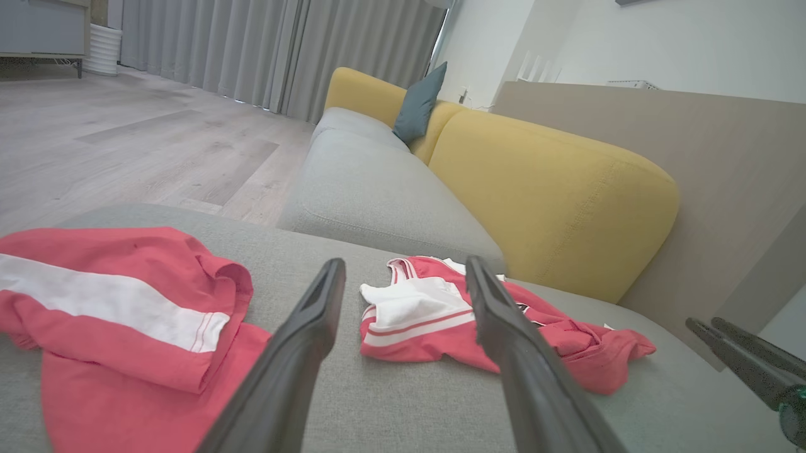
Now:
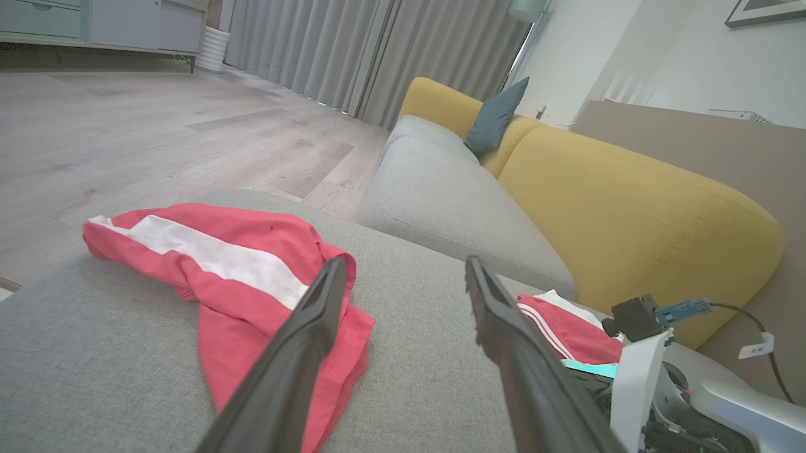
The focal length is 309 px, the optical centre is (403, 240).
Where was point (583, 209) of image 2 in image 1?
[506, 186]
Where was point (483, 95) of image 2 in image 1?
[408, 83]
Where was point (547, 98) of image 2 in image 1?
[467, 82]
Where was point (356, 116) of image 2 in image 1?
[279, 112]
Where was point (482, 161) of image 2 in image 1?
[412, 148]
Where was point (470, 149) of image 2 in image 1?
[399, 137]
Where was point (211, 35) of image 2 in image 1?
[99, 34]
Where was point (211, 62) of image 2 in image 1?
[102, 64]
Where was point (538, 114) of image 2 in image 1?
[460, 99]
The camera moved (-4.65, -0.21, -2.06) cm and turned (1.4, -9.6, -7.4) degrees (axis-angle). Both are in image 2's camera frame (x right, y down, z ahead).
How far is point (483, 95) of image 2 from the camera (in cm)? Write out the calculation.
In image 1: (408, 83)
Lens distortion: small
Without the rotation = (408, 83) rotated by (-1.4, 9.6, 7.4) degrees = (480, 94)
Disparity in x = 480 - 483 = -3 px, too small to triangulate
Estimated depth ≈ 349.6 cm
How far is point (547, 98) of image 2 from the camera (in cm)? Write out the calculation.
In image 1: (467, 82)
Lens distortion: small
Without the rotation = (467, 82) rotated by (-1.4, 9.6, 7.4) degrees = (543, 96)
Disparity in x = 543 - 547 = -4 px, too small to triangulate
Estimated depth ≈ 222.3 cm
